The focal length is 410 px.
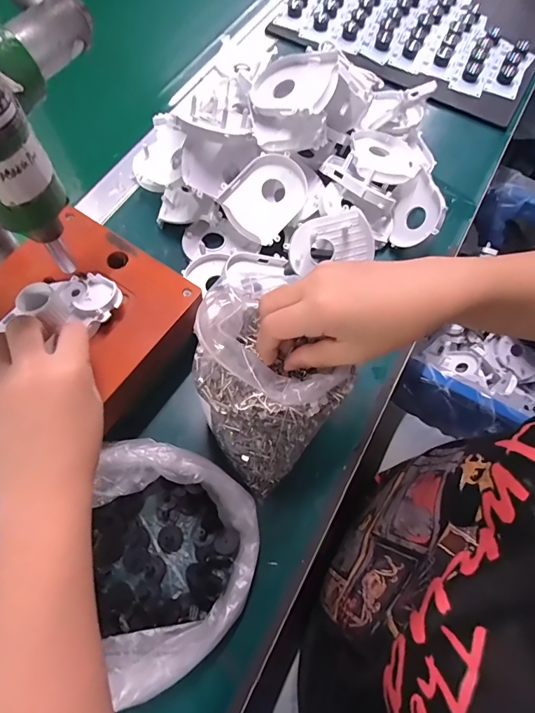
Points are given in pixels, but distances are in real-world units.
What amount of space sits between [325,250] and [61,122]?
28.50 inches

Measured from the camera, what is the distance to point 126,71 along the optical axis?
0.800 metres

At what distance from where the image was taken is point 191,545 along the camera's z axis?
0.325 metres

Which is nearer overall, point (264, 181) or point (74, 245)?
point (74, 245)

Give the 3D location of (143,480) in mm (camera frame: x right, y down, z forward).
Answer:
(-93, 93, 305)

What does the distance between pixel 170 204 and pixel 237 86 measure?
0.176m

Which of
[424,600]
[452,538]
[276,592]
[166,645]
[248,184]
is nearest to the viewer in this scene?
[424,600]

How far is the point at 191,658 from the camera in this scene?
275 millimetres

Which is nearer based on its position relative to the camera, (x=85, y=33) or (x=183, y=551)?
(x=85, y=33)

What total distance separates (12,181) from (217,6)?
766mm

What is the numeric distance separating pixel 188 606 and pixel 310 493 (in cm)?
12.5

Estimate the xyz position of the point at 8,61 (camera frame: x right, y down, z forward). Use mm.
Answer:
(-126, -143, 199)

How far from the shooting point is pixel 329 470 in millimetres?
351

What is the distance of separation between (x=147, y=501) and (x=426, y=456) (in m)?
0.237

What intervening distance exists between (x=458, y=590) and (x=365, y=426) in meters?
0.176

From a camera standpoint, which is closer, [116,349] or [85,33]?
[85,33]

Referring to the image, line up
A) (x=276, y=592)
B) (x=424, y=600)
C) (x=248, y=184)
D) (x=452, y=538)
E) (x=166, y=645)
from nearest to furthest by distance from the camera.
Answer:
(x=424, y=600), (x=452, y=538), (x=166, y=645), (x=276, y=592), (x=248, y=184)

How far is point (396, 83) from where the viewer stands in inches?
21.45

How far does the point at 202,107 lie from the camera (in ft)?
1.713

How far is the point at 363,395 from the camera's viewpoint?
14.75 inches

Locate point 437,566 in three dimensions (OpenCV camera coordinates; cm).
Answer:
(9.7, 12.1, 23.4)

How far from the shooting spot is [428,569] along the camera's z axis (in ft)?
0.792

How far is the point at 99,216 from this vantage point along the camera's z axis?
45.1 centimetres
